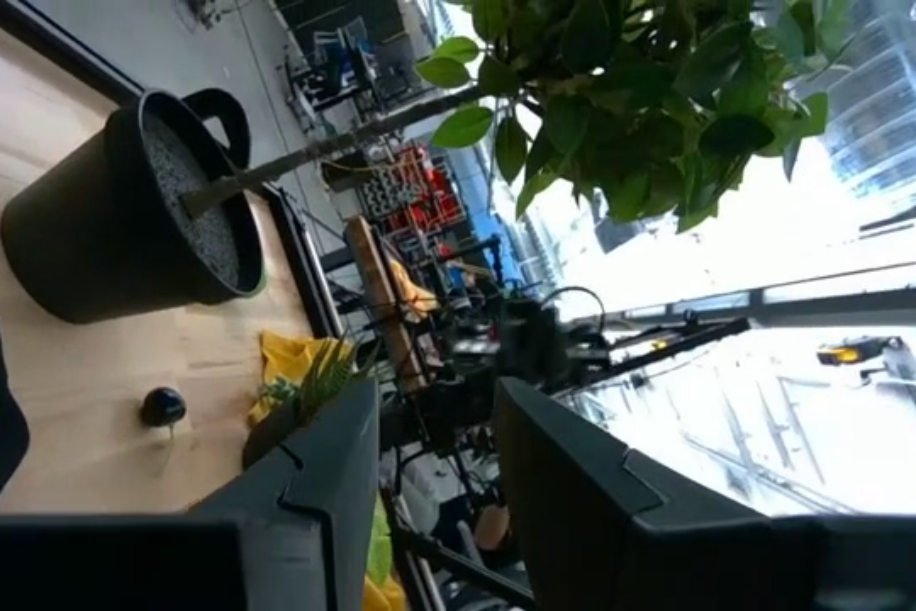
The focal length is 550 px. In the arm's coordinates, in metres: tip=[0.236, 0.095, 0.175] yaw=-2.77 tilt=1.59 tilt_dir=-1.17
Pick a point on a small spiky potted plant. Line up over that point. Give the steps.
Small spiky potted plant: at (296, 401)
Spot straight below the gripper: left of the picture
Gap right in the picture ~ 0.105 m
Gap up in the picture ~ 0.297 m
Picture right, in the arm's axes = (cos(yaw), sin(yaw)) = (cos(-2.77), sin(-2.77)) = (-0.932, -0.363)
Picture up, in the arm's axes = (-sin(yaw), cos(yaw)) = (0.363, -0.932)
Move = gap right * picture right + gap up * picture up = 0.105 * (-0.932, -0.363) + 0.297 * (0.363, -0.932) = (0.010, -0.315) m
Target = tip + move = (0.236, 0.095) + (0.010, -0.315) = (0.246, -0.220) m
Length of the move = sqrt(0.010**2 + (-0.315)**2) = 0.315 m
Lined up before the move (within 0.02 m)? 0.315 >= 0.02, so no
